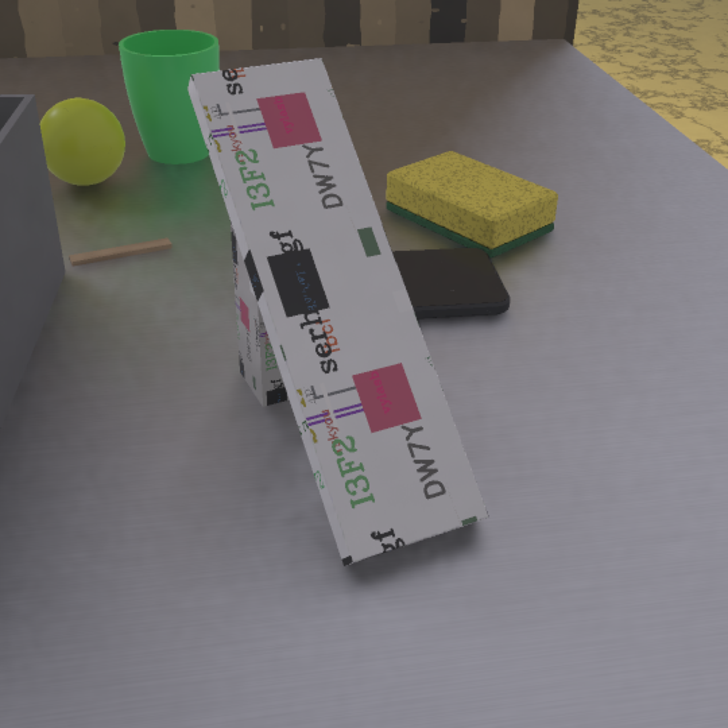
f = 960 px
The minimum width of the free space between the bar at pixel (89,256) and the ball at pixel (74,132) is 9.3 centimeters.
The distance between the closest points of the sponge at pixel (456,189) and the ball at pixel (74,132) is 19.6 centimeters.
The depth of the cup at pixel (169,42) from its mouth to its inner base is 8.4 centimeters.
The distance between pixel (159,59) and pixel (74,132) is 8.3 centimeters.
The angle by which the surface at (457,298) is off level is 1 deg.
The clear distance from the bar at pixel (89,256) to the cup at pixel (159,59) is 13.2 centimeters.
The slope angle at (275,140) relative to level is 40 deg.
